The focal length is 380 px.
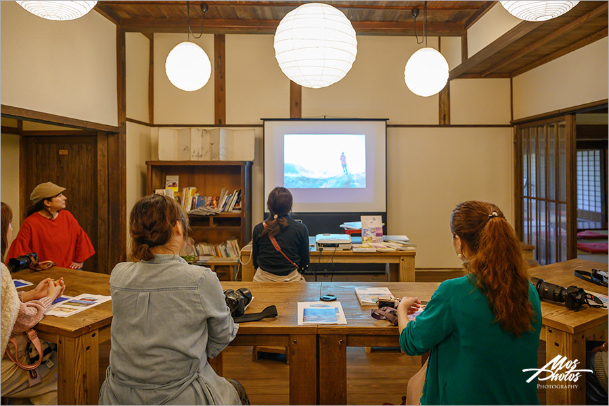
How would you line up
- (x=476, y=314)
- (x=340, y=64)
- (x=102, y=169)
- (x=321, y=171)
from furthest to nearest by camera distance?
(x=321, y=171) → (x=102, y=169) → (x=340, y=64) → (x=476, y=314)

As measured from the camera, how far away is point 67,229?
3193 mm

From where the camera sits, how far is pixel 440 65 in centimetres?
324

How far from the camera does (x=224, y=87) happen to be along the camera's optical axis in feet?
16.9

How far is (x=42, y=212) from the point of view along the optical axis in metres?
3.07

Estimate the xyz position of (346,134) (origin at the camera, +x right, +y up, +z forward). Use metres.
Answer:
(0.55, 0.90, 5.01)

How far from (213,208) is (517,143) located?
411cm

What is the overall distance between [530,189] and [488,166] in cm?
60

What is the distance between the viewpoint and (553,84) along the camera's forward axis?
4.34 m

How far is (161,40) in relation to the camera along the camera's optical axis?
16.7ft

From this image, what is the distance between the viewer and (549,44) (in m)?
3.89

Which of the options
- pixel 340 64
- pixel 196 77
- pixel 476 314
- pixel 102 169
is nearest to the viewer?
pixel 476 314

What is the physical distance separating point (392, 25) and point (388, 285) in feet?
9.72

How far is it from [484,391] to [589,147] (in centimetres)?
701

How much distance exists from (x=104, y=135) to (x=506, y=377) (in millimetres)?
4312

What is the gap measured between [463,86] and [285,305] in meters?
4.56

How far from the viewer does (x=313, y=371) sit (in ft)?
5.08

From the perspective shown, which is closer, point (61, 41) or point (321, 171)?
point (61, 41)

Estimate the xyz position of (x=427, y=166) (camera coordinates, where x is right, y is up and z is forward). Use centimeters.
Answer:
(167, 49, 523)

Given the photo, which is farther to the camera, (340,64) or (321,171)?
(321,171)

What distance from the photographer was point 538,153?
4727mm

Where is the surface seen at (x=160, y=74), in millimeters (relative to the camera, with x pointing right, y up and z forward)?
(-1927, 1719, 5125)
